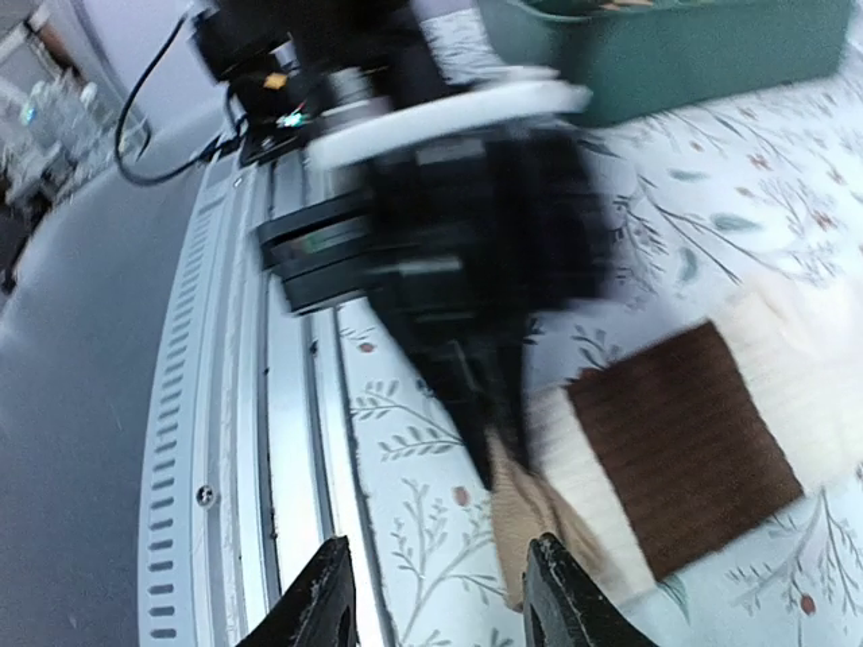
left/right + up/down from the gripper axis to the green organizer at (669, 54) 14.8 cm right, 14.1 cm up.
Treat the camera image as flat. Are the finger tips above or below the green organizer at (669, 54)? Below.
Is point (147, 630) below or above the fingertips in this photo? Below.
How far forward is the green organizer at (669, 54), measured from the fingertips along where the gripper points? ~21.5 cm.
